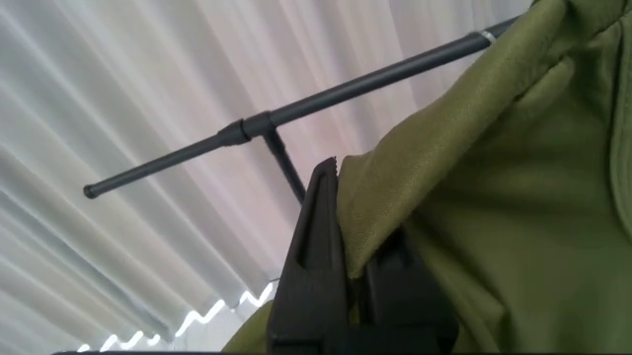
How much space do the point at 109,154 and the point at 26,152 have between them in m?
0.281

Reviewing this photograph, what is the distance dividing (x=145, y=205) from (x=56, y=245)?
0.469 m

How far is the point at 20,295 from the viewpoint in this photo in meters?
1.555

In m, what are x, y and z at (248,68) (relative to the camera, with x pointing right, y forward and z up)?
(-0.206, 1.003, 0.342)

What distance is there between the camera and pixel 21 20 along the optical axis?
896 mm

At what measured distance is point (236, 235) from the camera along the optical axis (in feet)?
4.747

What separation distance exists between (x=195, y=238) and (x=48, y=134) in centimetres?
65.7

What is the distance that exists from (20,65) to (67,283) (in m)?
1.058

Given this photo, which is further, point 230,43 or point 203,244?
point 203,244

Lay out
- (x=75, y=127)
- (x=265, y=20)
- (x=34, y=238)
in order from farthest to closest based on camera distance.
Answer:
(x=34, y=238) → (x=75, y=127) → (x=265, y=20)

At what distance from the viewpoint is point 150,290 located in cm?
161.7

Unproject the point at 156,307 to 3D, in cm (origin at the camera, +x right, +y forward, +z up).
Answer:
(-82.9, 167.8, -67.7)

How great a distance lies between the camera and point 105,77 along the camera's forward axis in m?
0.999

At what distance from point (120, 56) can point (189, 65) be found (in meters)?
0.199

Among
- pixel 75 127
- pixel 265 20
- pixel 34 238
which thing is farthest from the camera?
pixel 34 238

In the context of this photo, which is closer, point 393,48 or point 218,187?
point 393,48

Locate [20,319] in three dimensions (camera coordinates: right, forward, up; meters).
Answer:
(-1.527, 1.659, -0.732)

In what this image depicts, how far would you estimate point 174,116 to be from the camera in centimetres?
108.2

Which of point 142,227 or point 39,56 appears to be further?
point 142,227

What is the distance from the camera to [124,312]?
5.323 feet

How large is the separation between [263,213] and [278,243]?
0.639ft

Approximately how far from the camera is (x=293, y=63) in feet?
3.280

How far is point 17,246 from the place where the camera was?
1.367 metres
